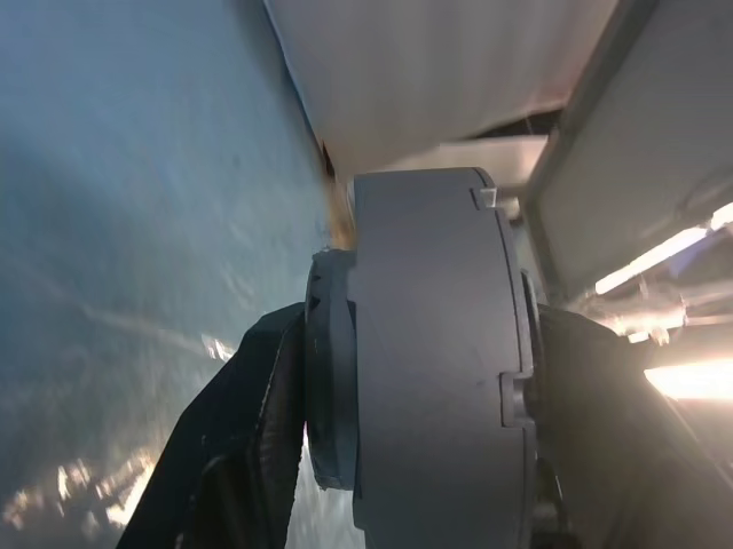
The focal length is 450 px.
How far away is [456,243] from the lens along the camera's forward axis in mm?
87

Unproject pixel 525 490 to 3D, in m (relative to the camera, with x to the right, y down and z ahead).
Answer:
(0.027, 0.036, 0.075)

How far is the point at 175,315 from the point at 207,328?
0.03 metres

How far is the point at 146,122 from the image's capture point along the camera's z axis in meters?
0.18

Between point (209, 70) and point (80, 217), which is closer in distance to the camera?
point (80, 217)

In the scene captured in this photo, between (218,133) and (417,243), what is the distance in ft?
0.70

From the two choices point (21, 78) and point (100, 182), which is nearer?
point (21, 78)

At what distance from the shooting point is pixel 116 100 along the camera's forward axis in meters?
0.16

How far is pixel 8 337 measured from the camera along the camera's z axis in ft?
0.31

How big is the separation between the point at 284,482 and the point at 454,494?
0.03 metres

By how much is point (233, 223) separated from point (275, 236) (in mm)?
98

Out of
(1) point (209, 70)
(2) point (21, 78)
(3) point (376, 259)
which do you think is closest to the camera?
(3) point (376, 259)

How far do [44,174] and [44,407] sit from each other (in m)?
0.06

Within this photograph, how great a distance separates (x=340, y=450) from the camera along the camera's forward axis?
88 millimetres

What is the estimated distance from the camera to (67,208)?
0.12 m

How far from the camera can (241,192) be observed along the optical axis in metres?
0.28

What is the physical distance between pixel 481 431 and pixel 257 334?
0.04 metres

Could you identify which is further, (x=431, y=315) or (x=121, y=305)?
(x=121, y=305)

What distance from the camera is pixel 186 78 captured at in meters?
0.23

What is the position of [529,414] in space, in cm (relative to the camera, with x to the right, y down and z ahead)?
(2.9, 2.4, 7.9)

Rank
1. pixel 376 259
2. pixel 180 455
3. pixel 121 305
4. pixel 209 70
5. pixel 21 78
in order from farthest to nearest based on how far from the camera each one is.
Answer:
pixel 209 70
pixel 121 305
pixel 21 78
pixel 376 259
pixel 180 455

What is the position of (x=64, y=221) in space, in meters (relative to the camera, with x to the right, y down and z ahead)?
(-0.080, -0.015, 0.118)

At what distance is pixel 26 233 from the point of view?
104 millimetres
